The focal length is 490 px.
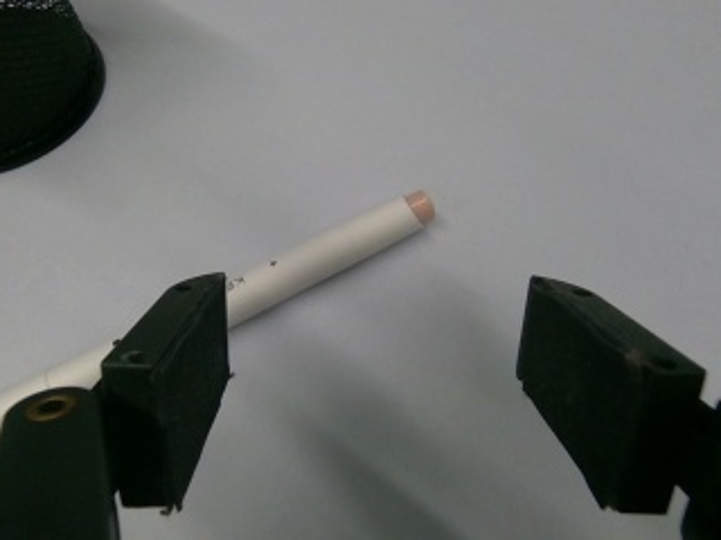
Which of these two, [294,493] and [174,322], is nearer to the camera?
[174,322]

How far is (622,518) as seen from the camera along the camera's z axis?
12.8cm

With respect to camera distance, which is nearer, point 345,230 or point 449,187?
point 345,230

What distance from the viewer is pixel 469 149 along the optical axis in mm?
177

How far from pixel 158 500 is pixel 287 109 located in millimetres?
147

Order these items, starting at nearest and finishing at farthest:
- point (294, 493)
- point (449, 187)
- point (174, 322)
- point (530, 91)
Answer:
point (174, 322) < point (294, 493) < point (449, 187) < point (530, 91)

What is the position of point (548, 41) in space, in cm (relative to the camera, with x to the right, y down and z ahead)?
(7.6, -9.3, 20.3)

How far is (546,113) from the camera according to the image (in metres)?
0.185

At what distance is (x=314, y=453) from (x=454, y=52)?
160 millimetres

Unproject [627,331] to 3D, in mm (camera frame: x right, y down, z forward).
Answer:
(40, 9, 77)

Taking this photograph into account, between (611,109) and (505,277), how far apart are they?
85 mm

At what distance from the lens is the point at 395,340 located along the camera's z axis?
5.69 inches

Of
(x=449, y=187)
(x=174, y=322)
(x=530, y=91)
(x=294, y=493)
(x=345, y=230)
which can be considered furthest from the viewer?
(x=530, y=91)

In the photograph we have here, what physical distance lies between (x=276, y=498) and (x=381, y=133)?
0.124 meters

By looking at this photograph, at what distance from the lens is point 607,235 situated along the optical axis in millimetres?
164

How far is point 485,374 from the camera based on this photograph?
14.2 centimetres

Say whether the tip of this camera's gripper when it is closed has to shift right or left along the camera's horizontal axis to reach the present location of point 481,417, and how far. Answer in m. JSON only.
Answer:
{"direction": "right", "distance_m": 0.032}

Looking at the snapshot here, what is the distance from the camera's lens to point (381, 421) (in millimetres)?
134

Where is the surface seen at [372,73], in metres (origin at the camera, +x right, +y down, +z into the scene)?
(0.005, -0.077, 0.191)

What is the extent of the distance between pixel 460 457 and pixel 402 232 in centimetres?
6.6

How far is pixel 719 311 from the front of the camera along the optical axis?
0.506 feet

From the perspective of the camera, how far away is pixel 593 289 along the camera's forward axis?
155 mm

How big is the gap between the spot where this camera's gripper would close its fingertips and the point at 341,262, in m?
0.036

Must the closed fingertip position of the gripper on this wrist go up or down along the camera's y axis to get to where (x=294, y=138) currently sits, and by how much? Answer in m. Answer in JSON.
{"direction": "up", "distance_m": 0.054}

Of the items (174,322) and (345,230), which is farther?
(345,230)

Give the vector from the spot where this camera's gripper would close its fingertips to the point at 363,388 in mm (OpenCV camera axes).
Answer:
(0, 27, 25)
